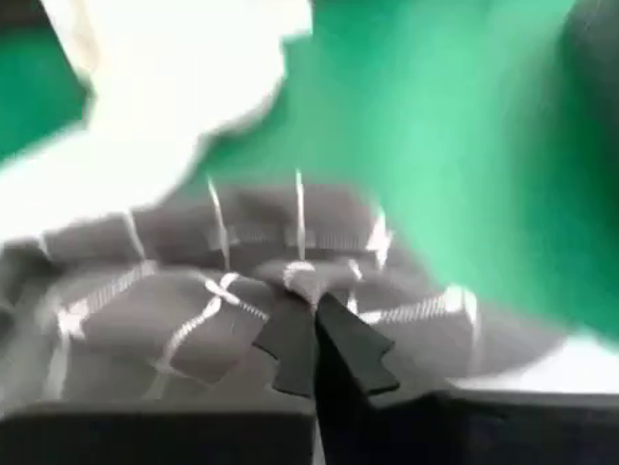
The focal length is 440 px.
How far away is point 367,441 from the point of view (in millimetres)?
64

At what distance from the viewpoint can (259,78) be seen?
28.3cm

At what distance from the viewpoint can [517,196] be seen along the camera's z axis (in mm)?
264

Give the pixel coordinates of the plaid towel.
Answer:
(296, 278)

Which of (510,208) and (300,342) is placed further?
(510,208)

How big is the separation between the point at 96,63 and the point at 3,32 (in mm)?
163

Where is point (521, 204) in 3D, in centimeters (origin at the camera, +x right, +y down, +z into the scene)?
(12.1, -1.6, 26.1)

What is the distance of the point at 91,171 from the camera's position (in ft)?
0.827

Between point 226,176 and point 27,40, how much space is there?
0.238m

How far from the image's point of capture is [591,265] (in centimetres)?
24.3

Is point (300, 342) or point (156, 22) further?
point (156, 22)

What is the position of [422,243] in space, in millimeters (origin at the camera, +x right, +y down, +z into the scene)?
(63, 6, 253)

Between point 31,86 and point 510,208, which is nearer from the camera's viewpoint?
point 510,208

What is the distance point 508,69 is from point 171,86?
22.3cm

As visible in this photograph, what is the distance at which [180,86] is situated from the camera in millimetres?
265

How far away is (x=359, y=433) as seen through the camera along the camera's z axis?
67 mm

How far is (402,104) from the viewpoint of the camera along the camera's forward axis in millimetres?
300

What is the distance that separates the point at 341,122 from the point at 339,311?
22.3 cm
